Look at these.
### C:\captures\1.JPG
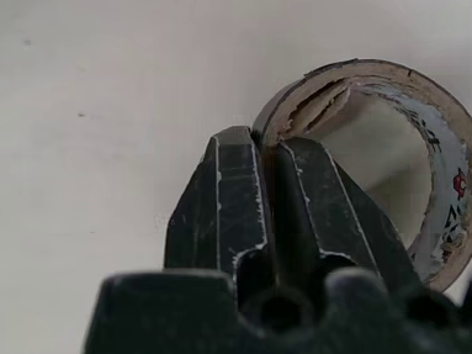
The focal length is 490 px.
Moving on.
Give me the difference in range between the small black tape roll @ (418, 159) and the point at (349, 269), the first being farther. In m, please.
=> around 0.059 m
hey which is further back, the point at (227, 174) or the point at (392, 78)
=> the point at (392, 78)
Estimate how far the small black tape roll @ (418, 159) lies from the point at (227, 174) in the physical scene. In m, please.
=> around 0.068 m
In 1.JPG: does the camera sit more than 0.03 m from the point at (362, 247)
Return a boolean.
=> true
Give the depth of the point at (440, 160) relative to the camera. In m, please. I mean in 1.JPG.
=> around 0.124 m
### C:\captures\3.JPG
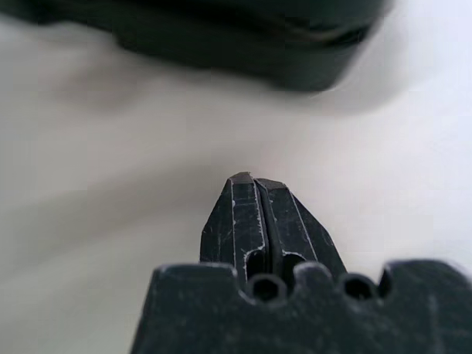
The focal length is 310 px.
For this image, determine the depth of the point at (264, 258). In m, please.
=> around 0.065 m
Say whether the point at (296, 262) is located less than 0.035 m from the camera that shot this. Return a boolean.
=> false
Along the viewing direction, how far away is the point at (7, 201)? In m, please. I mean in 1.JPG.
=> around 0.141 m
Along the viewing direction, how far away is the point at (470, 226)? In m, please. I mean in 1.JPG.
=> around 0.114 m
